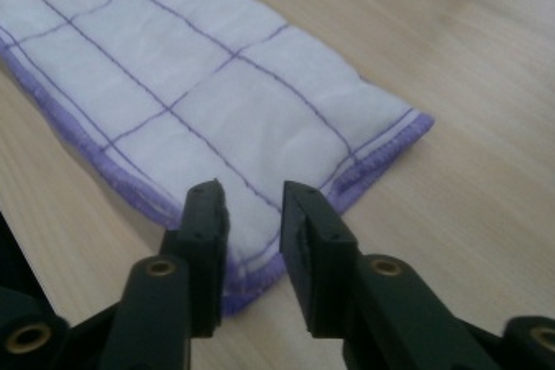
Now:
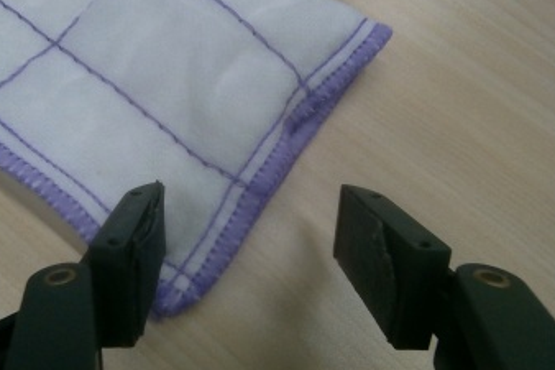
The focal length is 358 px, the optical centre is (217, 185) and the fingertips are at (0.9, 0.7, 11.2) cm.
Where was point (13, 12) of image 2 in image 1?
[144, 87]
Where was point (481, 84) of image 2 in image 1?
[525, 171]
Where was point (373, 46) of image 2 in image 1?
[416, 131]
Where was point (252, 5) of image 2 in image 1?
[317, 92]
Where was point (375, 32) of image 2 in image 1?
[419, 119]
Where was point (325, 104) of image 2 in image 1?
[371, 173]
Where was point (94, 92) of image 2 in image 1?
[191, 144]
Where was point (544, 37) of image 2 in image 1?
out of view
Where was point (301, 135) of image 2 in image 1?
[347, 196]
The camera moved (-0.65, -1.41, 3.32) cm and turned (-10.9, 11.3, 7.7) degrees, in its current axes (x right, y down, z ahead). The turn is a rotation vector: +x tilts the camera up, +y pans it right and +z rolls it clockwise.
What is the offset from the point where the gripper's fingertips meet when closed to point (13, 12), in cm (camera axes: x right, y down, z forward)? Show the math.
Match in image 1: (144, 87)
Lens distortion: small, but the parallax is too slight for a reliable depth
Depth ≈ 14.0 cm
Right of the camera = (x - centre x) * depth / focal length = (13 - 217) * 14.0 / 358 = -8.0 cm
Down from the camera = (y - centre y) * depth / focal length = (12 - 185) * 14.0 / 358 = -6.8 cm
From the fingertips = (right, down, depth) - fingertips = (-8.0, -6.8, 14.0) - (0.9, 0.7, 11.2) = (-8.9, -7.5, 2.8) cm
Between the fingers? no
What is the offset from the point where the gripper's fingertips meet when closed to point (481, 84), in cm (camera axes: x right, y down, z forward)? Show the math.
Match in image 1: (525, 171)
Lens distortion: small
With the camera's turn undone = (525, 171) rotated by (10.9, -11.3, -7.7) degrees = (418, 75)
Parallax in x = 418 - 481 = -63 px
Pixels from centre = 418 - 217 = 201 px
Depth = (focal length * move right - pixels from centre * move ahead) / parallax = (358 * (-0.65) - 201 * 3.32) / (-63) = (-232.7 - 667.32) / (-63) = -900.02 / (-63) = 14.3 cm
Right of the camera ≈ 10.7 cm
Down from the camera ≈ -4.1 cm
From the fingertips = (right, down, depth) - fingertips = (10.7, -4.1, 14.3) - (0.9, 0.7, 11.2) = (9.8, -4.8, 3.1) cm
Between the fingers? no
